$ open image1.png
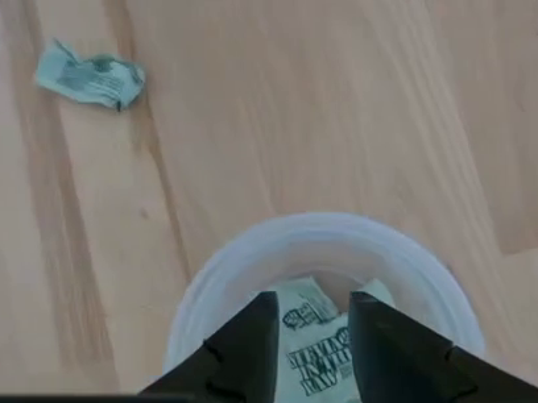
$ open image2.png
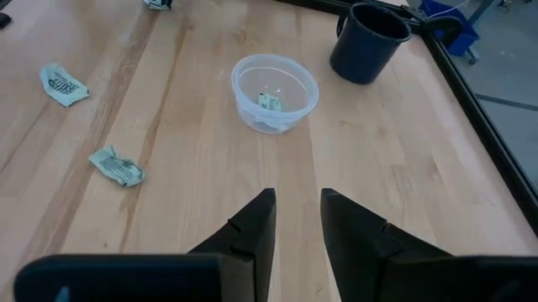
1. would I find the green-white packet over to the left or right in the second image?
left
